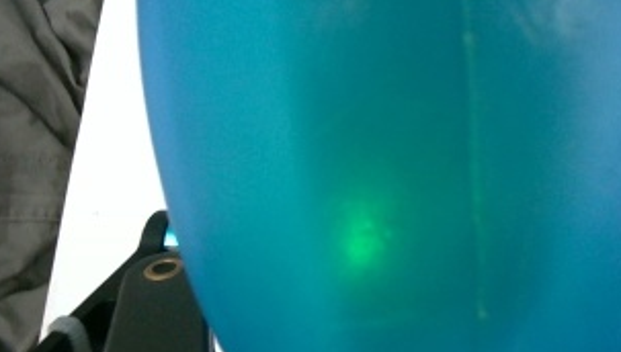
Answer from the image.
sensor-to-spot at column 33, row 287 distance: 0.27 m
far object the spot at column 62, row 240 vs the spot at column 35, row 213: the spot at column 35, row 213
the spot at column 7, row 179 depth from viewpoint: 0.29 m
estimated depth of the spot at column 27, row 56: 0.29 m
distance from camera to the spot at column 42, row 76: 0.29 m
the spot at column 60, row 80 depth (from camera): 0.30 m
